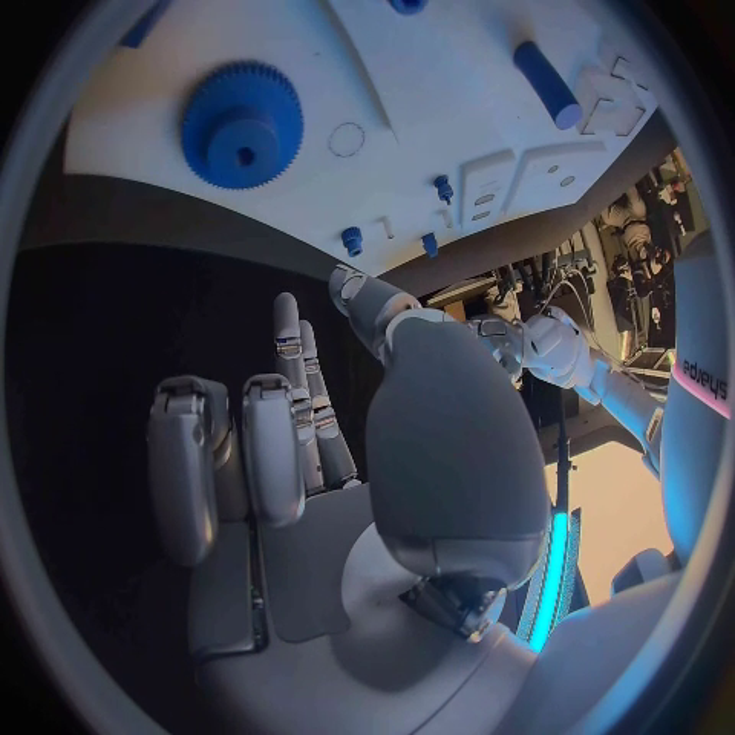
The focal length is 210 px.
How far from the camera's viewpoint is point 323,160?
0.360 feet

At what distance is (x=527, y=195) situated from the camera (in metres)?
0.168

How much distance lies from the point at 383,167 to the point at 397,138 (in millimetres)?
26

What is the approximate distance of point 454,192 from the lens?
17.2cm

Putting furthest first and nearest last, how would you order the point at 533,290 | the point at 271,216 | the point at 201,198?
the point at 533,290
the point at 271,216
the point at 201,198

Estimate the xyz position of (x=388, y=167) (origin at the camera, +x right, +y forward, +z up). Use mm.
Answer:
(21, 131, 123)

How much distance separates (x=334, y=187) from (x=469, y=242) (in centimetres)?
28.5

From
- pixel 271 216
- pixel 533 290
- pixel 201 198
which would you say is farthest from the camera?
pixel 533 290

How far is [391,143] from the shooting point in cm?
10.8

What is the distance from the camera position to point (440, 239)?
276 mm

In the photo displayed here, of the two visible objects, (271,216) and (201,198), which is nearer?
(201,198)

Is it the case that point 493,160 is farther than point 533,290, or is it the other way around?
point 533,290

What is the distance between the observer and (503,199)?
179mm

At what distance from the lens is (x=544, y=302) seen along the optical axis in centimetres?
59.2

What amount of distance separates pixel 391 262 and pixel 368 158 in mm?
209

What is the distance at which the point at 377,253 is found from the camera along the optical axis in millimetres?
274

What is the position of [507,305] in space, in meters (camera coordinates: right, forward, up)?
(1.105, 1.312, 0.376)

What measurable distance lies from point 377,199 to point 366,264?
0.134 meters

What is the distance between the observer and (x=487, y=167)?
12.9cm

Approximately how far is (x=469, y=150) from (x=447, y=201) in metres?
0.043

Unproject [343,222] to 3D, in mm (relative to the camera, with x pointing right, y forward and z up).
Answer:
(-17, 187, 115)

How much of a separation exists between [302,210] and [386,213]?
8.8cm

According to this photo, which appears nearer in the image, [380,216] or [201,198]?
[201,198]
